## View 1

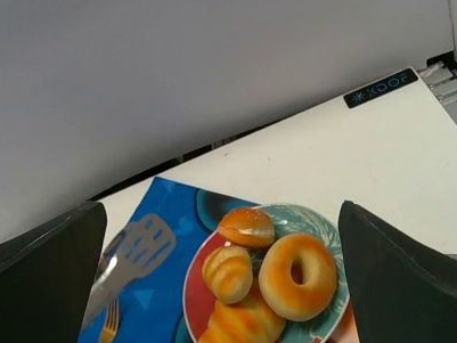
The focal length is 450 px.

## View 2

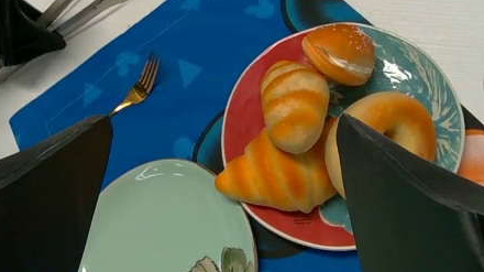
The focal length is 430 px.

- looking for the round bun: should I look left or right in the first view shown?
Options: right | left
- right
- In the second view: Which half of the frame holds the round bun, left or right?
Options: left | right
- right
